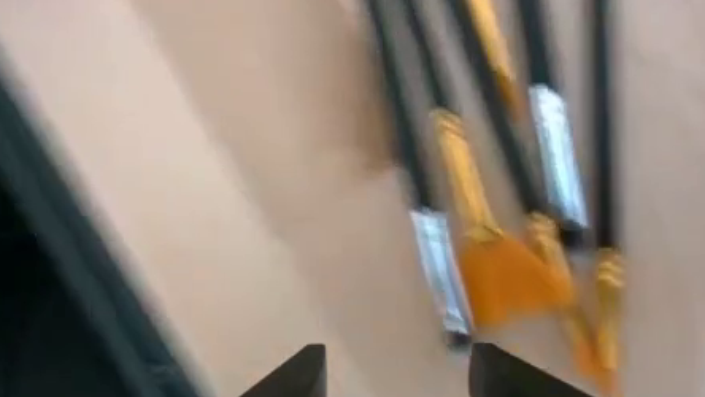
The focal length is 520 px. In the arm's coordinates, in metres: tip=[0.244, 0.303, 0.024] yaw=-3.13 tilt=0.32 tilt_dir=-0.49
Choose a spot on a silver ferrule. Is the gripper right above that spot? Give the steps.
Silver ferrule: at (431, 219)
Where the gripper would land: (415, 326)
Gap right in the picture ~ 0.003 m
Gap up in the picture ~ 0.027 m
Picture right, in the arm's axes = (cos(yaw), sin(yaw)) = (cos(-3.13), sin(-3.13)) = (-1.000, -0.012)
Picture up, in the arm's axes = (-sin(yaw), cos(yaw)) = (0.012, -1.000)
Move = gap right * picture right + gap up * picture up = 0.003 * (-1.000, -0.012) + 0.027 * (0.012, -1.000) = (-0.003, -0.027) m
New position = tip + move = (0.244, 0.303) + (-0.003, -0.027) = (0.241, 0.276) m
Length of the move = sqrt((-0.003)**2 + (-0.027)**2) = 0.027 m
Lined up (within 0.02 m)? 0.027 >= 0.02, so no
